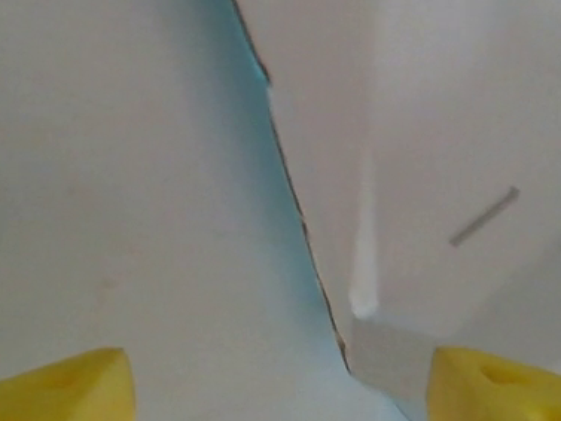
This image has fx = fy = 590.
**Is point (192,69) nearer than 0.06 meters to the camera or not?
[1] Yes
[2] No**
[2] No

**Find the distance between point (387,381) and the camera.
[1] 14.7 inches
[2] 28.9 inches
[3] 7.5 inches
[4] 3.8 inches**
[3] 7.5 inches

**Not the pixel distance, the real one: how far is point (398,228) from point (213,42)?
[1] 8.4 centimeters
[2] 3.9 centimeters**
[1] 8.4 centimeters

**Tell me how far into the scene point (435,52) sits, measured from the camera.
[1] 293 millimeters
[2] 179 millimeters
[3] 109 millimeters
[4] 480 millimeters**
[2] 179 millimeters

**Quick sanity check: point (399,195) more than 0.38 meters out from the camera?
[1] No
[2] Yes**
[1] No

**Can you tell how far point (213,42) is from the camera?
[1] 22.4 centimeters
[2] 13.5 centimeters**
[2] 13.5 centimeters

